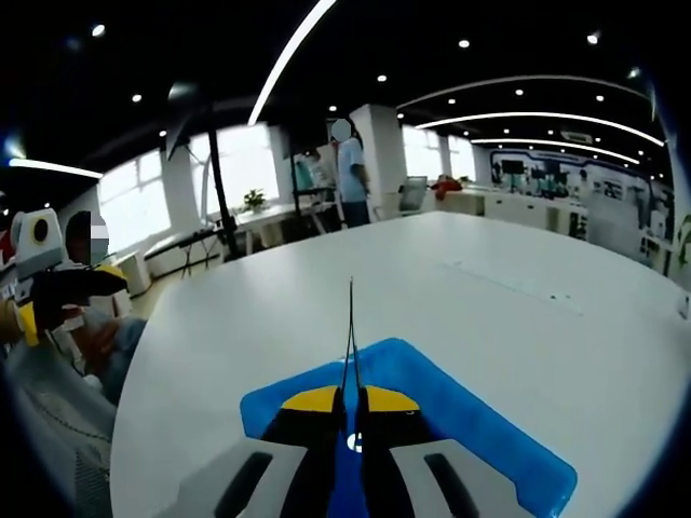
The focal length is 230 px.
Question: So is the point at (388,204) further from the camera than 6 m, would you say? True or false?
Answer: false

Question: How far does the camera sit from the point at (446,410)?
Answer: 0.12 m

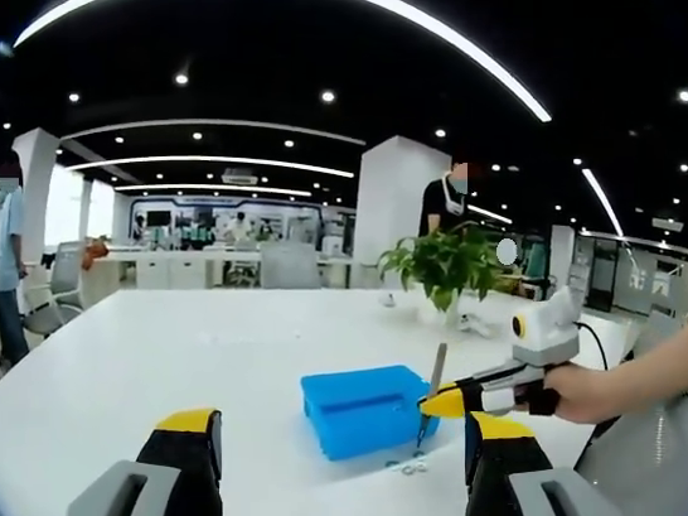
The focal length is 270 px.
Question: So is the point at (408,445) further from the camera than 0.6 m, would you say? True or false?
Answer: false

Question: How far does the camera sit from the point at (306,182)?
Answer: 5.26 m

